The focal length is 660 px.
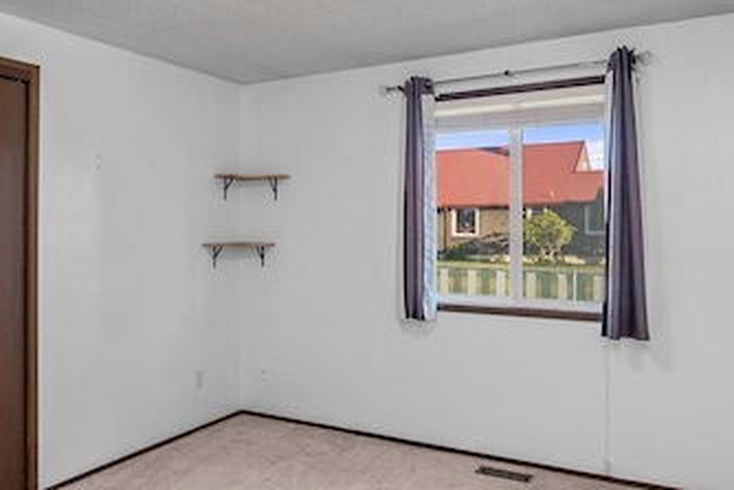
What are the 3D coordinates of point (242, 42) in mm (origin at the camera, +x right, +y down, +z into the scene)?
(-734, -1185, 3776)

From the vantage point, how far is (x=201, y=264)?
4540 millimetres

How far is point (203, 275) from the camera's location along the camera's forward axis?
4.57m

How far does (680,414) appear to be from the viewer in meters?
3.63

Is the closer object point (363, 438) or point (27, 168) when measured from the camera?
point (27, 168)

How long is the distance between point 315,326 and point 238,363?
0.73 m

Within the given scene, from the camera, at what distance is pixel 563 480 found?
3809 millimetres

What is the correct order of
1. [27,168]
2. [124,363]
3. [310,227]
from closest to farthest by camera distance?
[27,168] → [124,363] → [310,227]

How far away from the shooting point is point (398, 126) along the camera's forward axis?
4.34 m

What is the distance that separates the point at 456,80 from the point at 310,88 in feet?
3.51

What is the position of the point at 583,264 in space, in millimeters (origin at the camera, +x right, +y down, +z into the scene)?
(1252, 110, 3995)

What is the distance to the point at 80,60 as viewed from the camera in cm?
356

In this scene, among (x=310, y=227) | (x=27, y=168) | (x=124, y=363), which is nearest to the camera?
(x=27, y=168)

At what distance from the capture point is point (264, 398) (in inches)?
193

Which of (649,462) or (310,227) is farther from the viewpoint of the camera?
(310,227)

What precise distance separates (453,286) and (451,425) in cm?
88

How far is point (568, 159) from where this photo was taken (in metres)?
4.02

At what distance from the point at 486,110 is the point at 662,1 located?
1.20 m

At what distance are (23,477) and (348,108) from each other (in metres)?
2.96

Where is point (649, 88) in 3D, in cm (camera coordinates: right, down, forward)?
(150, -84, 364)

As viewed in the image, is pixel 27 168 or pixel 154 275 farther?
pixel 154 275

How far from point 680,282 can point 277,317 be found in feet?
8.57

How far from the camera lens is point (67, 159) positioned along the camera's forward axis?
138 inches
